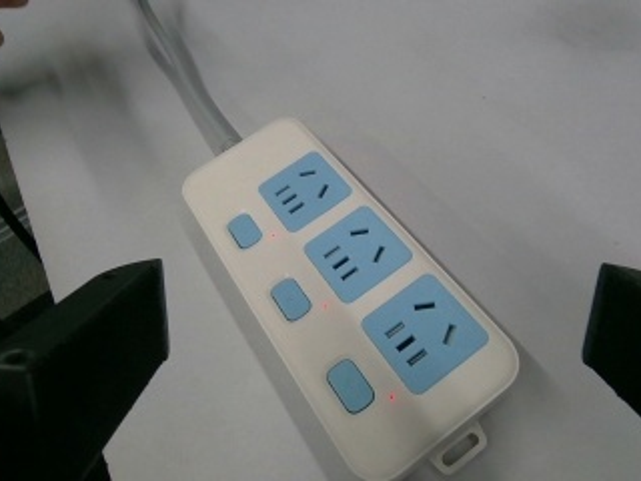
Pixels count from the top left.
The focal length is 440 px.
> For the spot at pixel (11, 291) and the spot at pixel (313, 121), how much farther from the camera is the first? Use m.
0.906 metres
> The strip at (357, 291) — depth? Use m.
0.170 metres
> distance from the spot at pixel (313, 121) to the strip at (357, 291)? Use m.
0.131 metres
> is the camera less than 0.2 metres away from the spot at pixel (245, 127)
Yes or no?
No
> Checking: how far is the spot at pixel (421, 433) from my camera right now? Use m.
0.141 metres
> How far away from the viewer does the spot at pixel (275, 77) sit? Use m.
0.290 metres
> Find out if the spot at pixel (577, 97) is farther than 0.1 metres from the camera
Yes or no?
Yes
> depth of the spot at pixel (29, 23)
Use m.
0.404 metres
